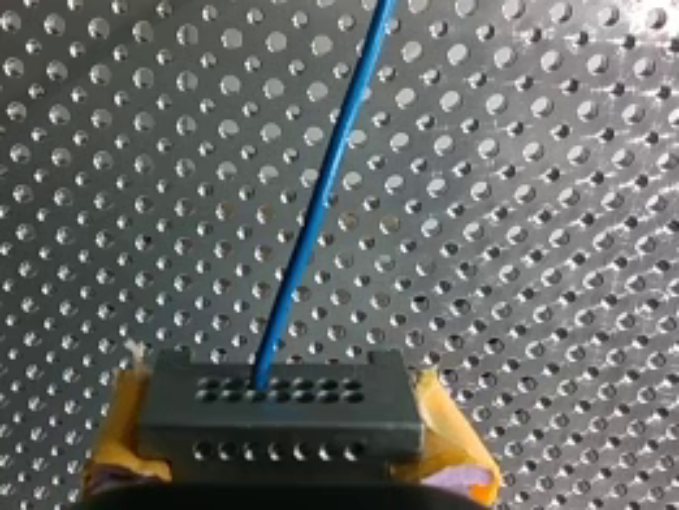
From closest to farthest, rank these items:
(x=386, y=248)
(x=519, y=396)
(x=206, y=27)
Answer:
(x=206, y=27) < (x=386, y=248) < (x=519, y=396)

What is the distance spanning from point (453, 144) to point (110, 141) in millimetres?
161

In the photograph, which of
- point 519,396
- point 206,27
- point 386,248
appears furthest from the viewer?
point 519,396

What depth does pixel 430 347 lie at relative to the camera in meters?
0.41

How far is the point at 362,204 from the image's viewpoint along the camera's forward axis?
37.8cm

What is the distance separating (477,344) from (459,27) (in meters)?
0.16

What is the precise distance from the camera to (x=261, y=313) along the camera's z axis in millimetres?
399

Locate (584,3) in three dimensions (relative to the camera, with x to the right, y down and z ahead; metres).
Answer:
(0.103, -0.106, 0.349)

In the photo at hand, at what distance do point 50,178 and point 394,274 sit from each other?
0.17 meters

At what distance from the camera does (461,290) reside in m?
0.40

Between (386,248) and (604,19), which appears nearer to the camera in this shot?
(604,19)

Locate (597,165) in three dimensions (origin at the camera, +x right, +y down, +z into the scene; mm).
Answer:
(117, -41, 374)

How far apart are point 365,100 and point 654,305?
0.574 ft

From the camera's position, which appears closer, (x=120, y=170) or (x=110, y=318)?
(x=120, y=170)

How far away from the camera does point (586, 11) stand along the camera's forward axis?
0.35 metres

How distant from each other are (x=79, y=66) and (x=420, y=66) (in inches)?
6.07

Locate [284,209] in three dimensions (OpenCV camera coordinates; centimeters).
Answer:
(-2.6, -2.2, 37.9)

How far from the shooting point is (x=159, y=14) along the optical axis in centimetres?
34.6

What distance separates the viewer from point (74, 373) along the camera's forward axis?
1.346ft

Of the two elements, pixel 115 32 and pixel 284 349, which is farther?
pixel 284 349

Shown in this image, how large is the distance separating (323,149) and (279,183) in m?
0.03

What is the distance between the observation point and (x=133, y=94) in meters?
0.36

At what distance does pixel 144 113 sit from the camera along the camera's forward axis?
0.36 metres
